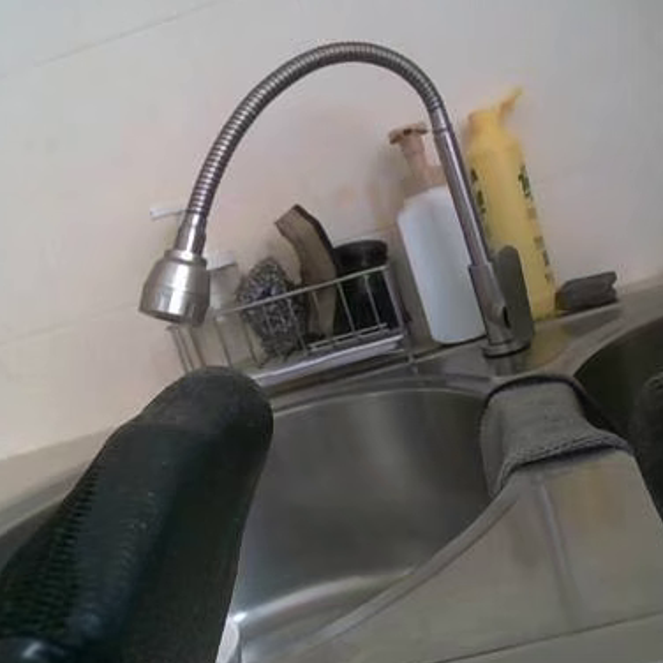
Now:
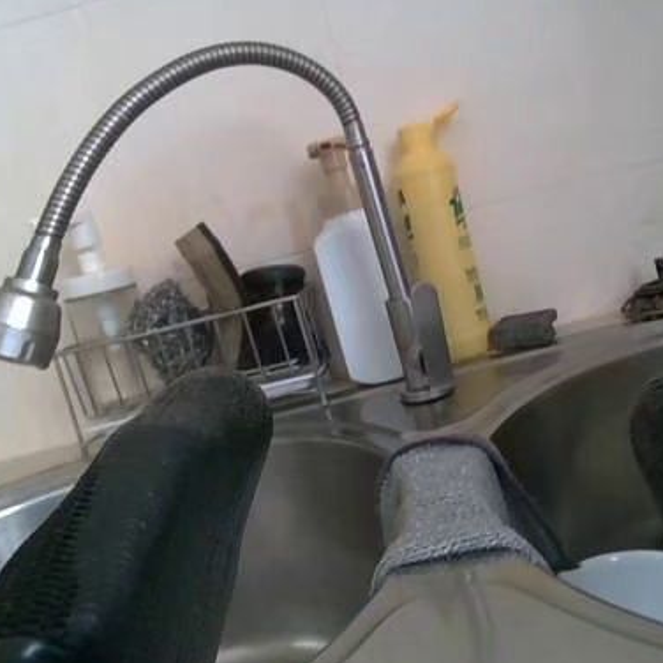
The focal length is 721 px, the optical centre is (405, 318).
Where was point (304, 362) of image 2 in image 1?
[393, 325]
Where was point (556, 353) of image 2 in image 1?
[617, 310]
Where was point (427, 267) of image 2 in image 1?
[499, 236]
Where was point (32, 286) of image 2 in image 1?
[188, 256]
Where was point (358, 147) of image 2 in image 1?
[442, 130]
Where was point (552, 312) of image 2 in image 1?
[612, 275]
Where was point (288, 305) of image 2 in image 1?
[376, 275]
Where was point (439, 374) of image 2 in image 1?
[521, 328]
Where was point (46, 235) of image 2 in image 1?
[195, 213]
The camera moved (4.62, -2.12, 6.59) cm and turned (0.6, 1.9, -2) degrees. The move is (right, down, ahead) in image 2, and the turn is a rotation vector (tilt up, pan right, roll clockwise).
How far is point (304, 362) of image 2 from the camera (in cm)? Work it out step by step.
Same point in image 1: (393, 325)
Lens distortion: small
Corrected for the turn = (393, 325) rotated by (-0.6, -1.9, 2) degrees = (369, 332)
Disparity in x = 369 - 304 = 65 px
Pixels from centre = 369 - 405 = -36 px
Depth = (focal length * move right - pixels from centre * move ahead) / disparity = (721 * 4.62 - (-36) * 6.59) / 65 = (3331.02 - (-237.24)) / 65 = 3568.26 / 65 = 54.9 cm
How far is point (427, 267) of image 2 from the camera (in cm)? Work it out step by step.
Same point in image 1: (499, 236)
Lens distortion: small
Corrected for the turn = (499, 236) rotated by (-0.6, -1.9, 2) degrees = (477, 247)
Disparity in x = 477 - 427 = 50 px
Pixels from centre = 477 - 405 = 72 px
Depth = (focal length * move right - pixels from centre * move ahead) / disparity = (721 * 4.62 - 72 * 6.59) / 50 = (3331.02 - 474.48) / 50 = 2856.54 / 50 = 57.1 cm
